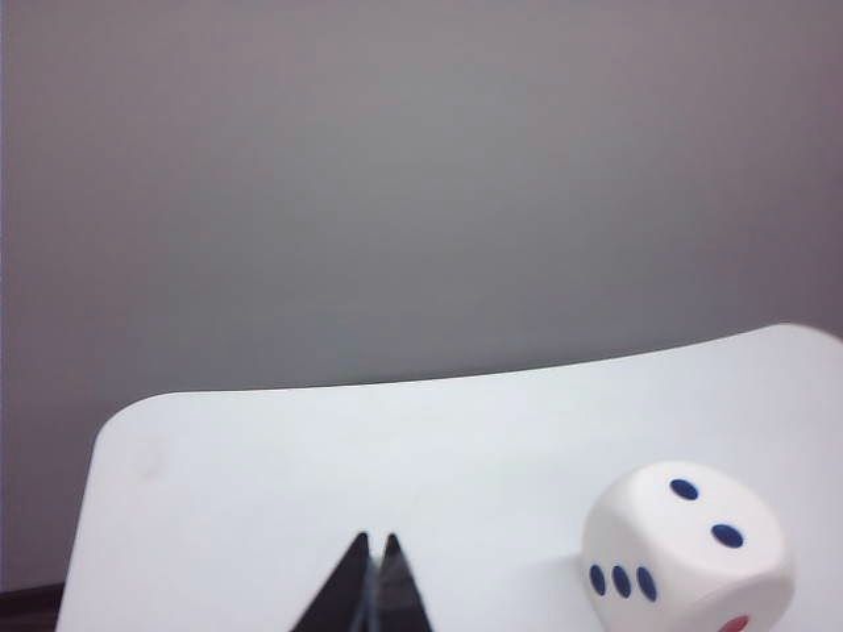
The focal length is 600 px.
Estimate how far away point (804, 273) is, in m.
1.094
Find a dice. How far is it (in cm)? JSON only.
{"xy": [685, 551], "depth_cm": 28.6}
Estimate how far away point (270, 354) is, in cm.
87.2
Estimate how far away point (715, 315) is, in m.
1.085
